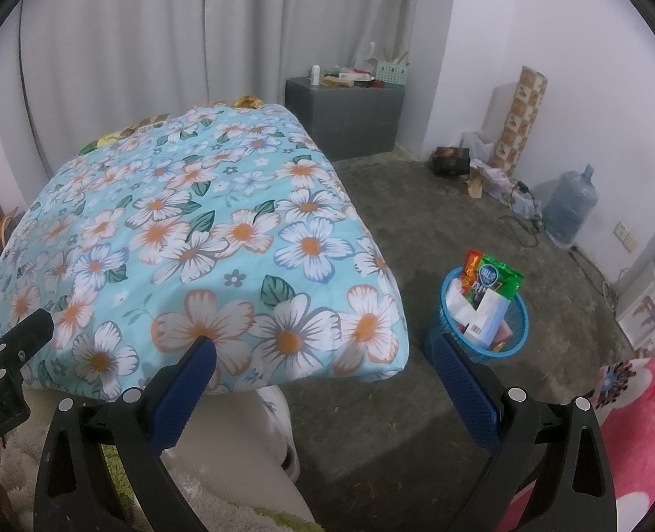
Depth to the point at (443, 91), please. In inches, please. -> Depth: 44.0 inches.
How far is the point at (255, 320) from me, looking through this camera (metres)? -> 0.149 metres from the camera.
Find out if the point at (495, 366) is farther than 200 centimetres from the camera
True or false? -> False
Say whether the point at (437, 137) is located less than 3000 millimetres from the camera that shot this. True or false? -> True
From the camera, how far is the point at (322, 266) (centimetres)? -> It's about 17.7 centimetres away.
